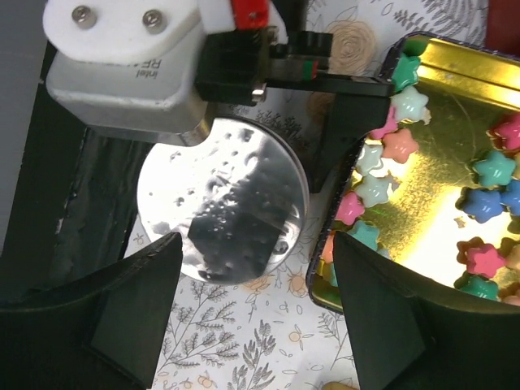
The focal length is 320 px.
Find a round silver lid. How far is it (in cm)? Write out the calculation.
Location: (231, 192)
Endpoints: (148, 236), (303, 169)
Apparent size = √((303 − 148)² + (236 − 169)²) = 169 px
True size ≈ 8.4 cm
Depth = focal length × true size / apparent size = 320 × 8.4 / 169 = 15.9 cm
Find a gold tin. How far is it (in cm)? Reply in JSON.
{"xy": [470, 84], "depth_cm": 21.0}
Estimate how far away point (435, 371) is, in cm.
6.6
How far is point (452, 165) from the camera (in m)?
0.221
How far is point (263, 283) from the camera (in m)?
0.268
